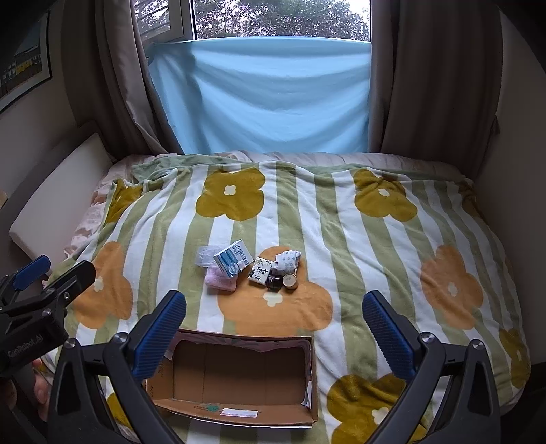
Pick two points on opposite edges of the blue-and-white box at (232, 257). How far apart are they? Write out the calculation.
Real size ≈ 6.5 cm
Opposite edges: (226, 247), (240, 270)
Size in pixels = √((240 − 226)² + (270 − 247)²) = 27 px
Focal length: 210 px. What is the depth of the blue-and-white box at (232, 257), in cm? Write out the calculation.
Distance = focal length × real size / size in pixels = 210 × 6.5 / 27 = 50.6 cm
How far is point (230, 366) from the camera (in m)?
0.379
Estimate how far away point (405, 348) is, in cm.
6.2
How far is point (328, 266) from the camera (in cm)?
51.9
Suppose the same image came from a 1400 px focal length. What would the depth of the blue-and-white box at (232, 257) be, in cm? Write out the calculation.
Distance = focal length × real size / size in pixels = 1400 × 6.5 / 27 = 337.0 cm
